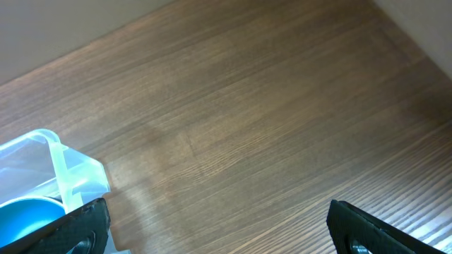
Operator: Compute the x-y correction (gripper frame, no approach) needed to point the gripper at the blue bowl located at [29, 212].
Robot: Move the gripper 12.0 inches left and 7.8 inches down.
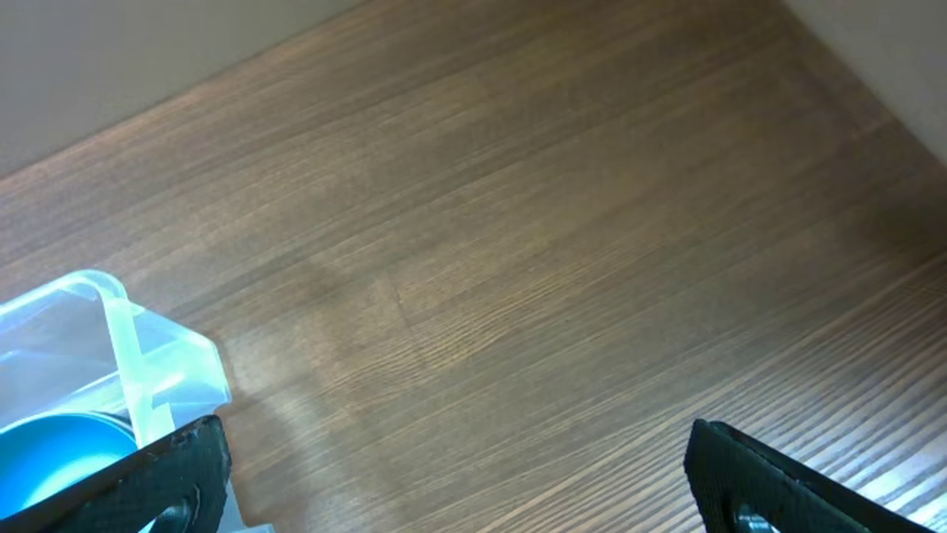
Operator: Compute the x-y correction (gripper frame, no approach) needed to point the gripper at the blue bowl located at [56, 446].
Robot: Move the gripper 12.0 inches left and 7.7 inches down.
